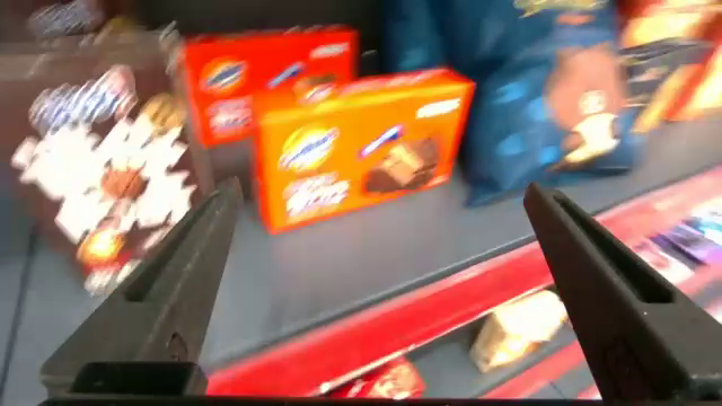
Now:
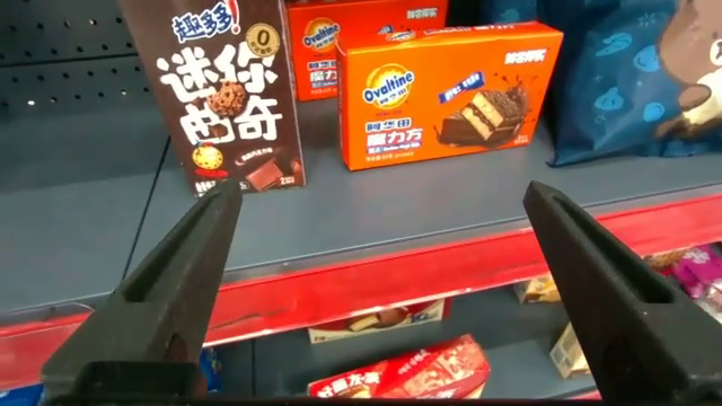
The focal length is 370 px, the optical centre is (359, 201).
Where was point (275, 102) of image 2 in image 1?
[186, 173]
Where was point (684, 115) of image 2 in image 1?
[568, 156]
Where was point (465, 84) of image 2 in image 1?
[383, 137]
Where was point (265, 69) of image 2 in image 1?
[172, 141]
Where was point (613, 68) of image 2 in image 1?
[510, 115]
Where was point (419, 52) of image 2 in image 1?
[337, 113]
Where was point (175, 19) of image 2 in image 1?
[47, 95]
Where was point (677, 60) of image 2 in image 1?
[559, 109]
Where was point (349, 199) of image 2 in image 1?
[276, 265]
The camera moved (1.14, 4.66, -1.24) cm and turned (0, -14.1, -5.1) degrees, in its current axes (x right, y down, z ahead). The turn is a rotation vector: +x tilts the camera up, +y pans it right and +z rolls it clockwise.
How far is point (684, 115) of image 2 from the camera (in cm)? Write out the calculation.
Same point in image 1: (568, 156)
Lens distortion: small
With the camera's turn undone = (568, 156) rotated by (0, 14.1, 5.1) degrees = (715, 174)
Shift in y = 174 − 115 = 59 px
Pixels from centre = 174 − 201 = -27 px
Depth = (focal length × move down − pixels from centre × move ahead) ÷ shift = (370 × 4.66 − (-27) × (-1.24)) ÷ 59 = (1724.2 − 33.48) ÷ 59 = 1690.72 ÷ 59 = 28.7 cm
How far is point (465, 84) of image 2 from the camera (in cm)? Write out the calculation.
Same point in image 1: (383, 137)
Lens distortion: small
With the camera's turn undone = (383, 137) rotated by (0, 14.1, 5.1) degrees = (484, 141)
Shift in y = 141 − 84 = 57 px
Pixels from centre = 141 − 201 = -60 px
Depth = (focal length × move down − pixels from centre × move ahead) ÷ shift = (370 × 4.66 − (-60) × (-1.24)) ÷ 57 = (1724.2 − 74.4) ÷ 57 = 1649.8 ÷ 57 = 28.9 cm
